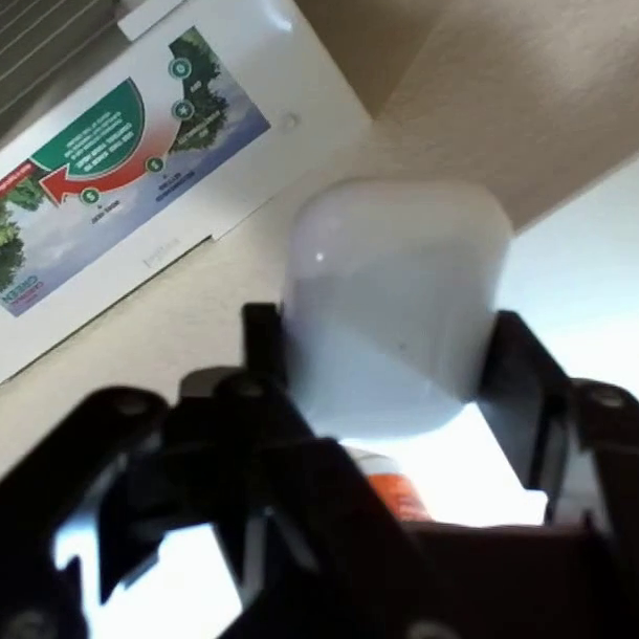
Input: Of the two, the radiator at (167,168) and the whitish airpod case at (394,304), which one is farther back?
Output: The radiator.
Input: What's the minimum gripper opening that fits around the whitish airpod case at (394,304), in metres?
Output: Approx. 0.043 m.
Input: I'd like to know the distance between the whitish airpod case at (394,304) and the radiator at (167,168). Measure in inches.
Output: Approx. 13.0 in.
